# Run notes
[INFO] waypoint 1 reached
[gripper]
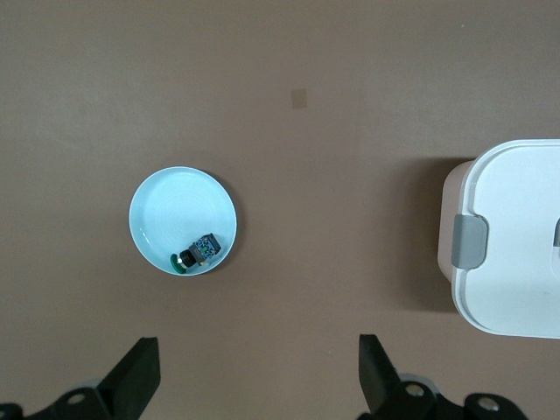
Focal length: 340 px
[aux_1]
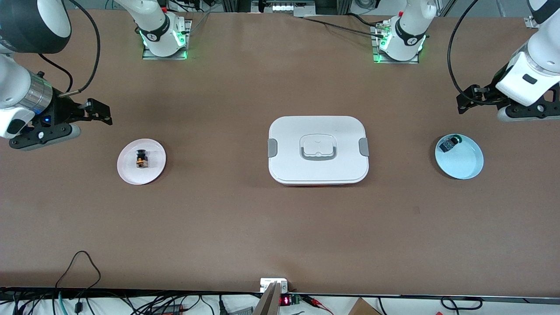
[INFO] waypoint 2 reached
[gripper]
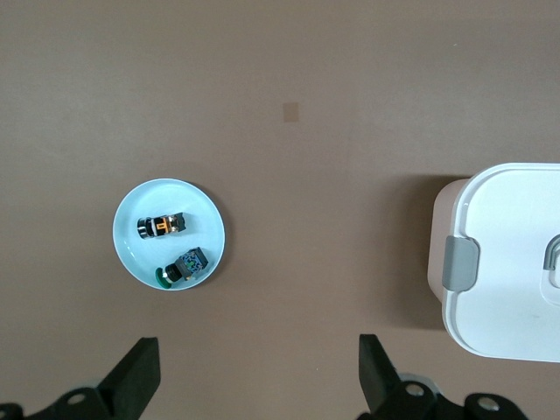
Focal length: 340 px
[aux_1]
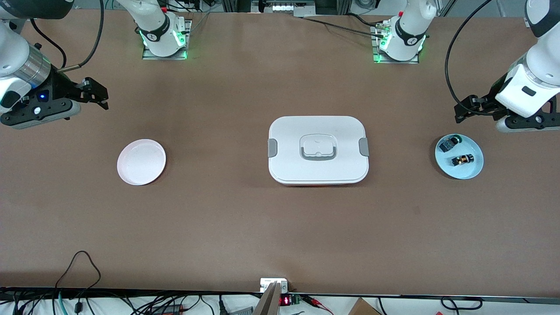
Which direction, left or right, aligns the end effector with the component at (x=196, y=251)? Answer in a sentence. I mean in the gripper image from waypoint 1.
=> To bring the tool in line with the component at (x=196, y=251), nudge it left.
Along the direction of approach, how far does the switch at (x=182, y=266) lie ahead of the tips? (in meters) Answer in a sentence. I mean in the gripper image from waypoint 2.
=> The axial distance from the jaws to the switch at (x=182, y=266) is 0.375 meters.
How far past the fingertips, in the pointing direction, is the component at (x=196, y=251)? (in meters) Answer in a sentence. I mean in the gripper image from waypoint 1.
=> Along the gripper's pointing direction, the component at (x=196, y=251) lies ahead of the fingertips by 0.392 meters.
